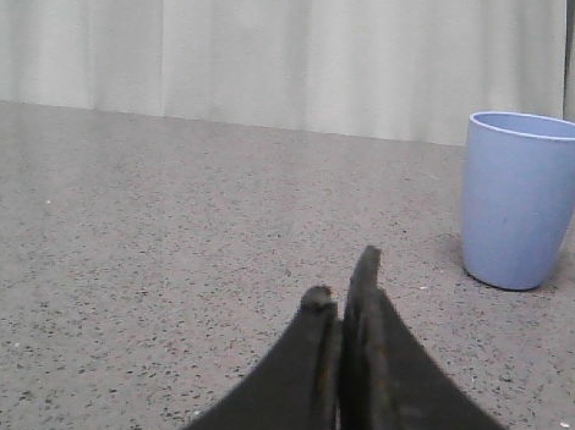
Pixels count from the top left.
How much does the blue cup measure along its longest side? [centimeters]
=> Approx. 12.2 cm
